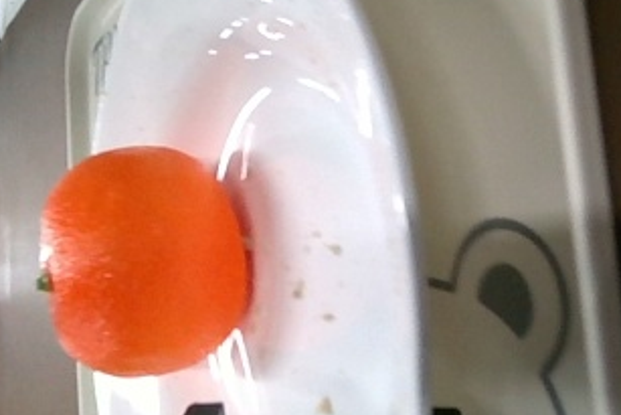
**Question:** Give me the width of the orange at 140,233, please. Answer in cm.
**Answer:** 6.1 centimeters.

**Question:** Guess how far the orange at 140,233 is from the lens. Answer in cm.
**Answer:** 23.3 centimeters.

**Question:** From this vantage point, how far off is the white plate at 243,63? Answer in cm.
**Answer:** 24.7 centimeters.

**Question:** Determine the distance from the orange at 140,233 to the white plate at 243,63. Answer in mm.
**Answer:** 61 millimeters.

